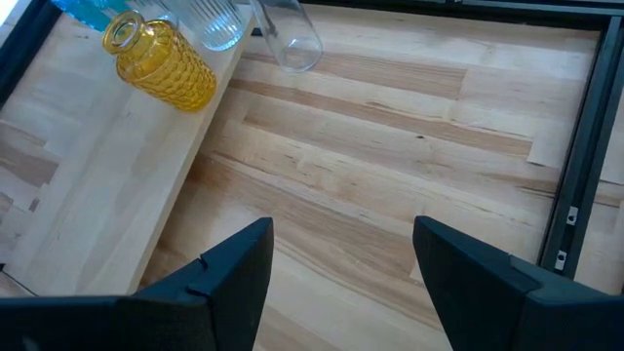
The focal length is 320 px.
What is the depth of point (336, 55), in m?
0.381
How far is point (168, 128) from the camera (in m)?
0.367
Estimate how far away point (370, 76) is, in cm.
35.8
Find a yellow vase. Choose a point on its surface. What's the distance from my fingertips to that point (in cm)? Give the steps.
Where the fingertips would meet: pixel (348, 229), depth: about 10.9 cm
Yellow vase: pixel (161, 66), depth: about 29.4 cm
Forward = object depth - fingertip depth = 29.4 - 10.9 = 18.5 cm
Right of the fingertips: about -15.8 cm
Down from the fingertips: about -12.1 cm
Straight-line distance = sqrt(forward^2 + right^2 + down^2) = sqrt(18.5^2 + (-15.8)^2 + (-12.1)^2) = 27.2 cm
